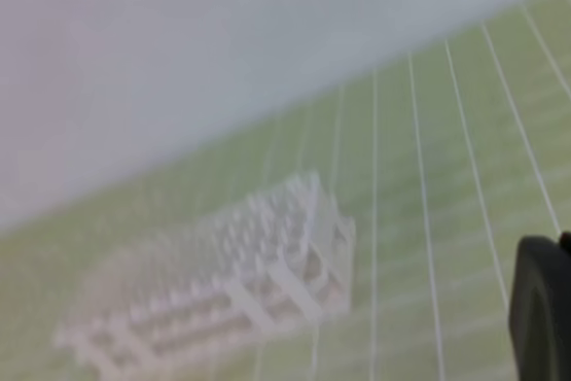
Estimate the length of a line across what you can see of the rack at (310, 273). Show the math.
Physical size ≈ 26.0 cm
Edge pixels: (68, 350), (354, 230)
Size in pixels = √((354 - 68)² + (350 - 230)²) = 310 px
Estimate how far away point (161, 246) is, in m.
0.566
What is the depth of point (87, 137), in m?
0.928
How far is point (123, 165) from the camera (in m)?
0.953
